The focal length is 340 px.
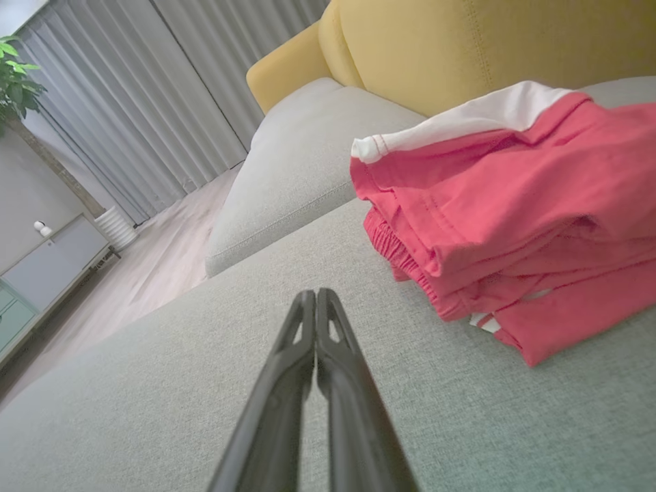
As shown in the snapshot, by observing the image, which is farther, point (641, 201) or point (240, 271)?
point (240, 271)

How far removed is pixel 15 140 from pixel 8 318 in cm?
199.8

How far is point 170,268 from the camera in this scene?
196.2 cm

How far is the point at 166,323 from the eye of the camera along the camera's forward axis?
0.403m

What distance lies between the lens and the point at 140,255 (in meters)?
2.658

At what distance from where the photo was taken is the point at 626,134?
0.536 ft

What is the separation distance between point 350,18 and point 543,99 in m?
1.141

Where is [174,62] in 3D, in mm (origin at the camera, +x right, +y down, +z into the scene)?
(-1511, -1803, 3350)

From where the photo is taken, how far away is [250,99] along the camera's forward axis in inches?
140.93

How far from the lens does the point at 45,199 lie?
2.953 metres

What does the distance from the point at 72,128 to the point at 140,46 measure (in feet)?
3.797

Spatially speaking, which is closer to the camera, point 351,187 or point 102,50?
point 351,187

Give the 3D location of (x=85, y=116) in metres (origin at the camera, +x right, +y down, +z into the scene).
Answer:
(-2.546, -1.361, 3.464)

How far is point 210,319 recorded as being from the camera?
13.63 inches

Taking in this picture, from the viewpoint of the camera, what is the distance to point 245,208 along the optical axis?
73.2cm

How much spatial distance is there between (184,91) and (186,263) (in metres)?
2.421

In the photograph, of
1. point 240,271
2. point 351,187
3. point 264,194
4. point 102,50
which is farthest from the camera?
point 102,50

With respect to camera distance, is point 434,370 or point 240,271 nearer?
point 434,370

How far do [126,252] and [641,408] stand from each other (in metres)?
3.539

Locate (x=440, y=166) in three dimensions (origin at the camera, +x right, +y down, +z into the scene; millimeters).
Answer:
(72, -51, 224)

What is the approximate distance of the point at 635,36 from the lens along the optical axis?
0.484 m

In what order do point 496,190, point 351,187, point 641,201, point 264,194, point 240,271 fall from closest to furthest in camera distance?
1. point 641,201
2. point 496,190
3. point 240,271
4. point 351,187
5. point 264,194

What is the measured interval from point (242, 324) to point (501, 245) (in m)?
0.229
